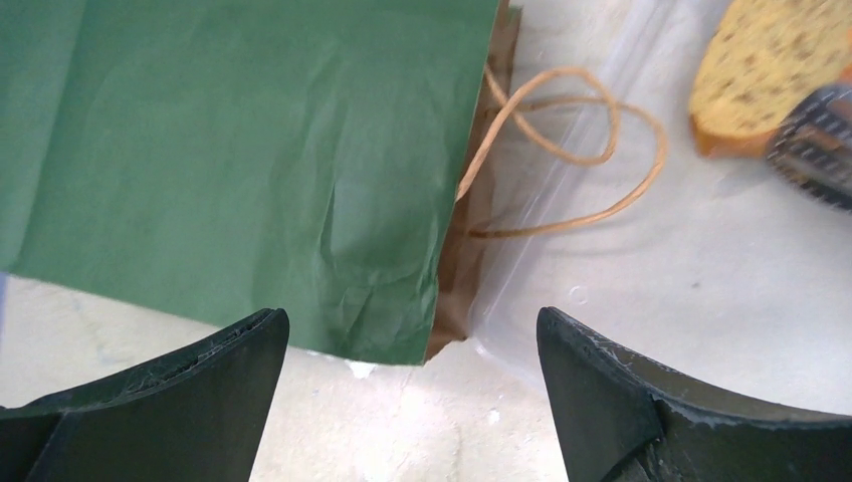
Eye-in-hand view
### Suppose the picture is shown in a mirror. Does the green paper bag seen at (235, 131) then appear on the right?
yes

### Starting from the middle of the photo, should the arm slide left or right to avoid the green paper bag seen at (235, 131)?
right

